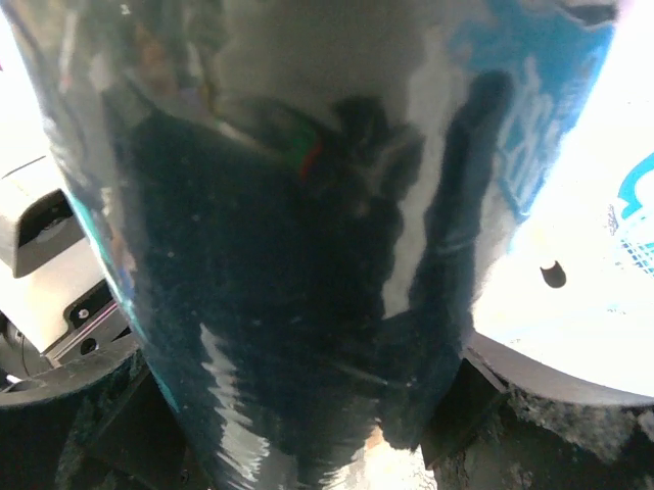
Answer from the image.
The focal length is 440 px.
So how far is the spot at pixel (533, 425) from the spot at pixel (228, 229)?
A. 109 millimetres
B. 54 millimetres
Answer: B
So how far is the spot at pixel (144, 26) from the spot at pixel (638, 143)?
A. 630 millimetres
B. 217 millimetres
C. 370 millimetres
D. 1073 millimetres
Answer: A
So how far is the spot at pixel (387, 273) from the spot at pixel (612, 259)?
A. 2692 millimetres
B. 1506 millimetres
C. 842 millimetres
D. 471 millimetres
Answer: D
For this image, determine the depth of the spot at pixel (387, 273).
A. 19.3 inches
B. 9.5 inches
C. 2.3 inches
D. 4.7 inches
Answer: C
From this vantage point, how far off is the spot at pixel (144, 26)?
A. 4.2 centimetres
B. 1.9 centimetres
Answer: A
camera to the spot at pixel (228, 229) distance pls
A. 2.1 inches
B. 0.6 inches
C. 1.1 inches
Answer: A
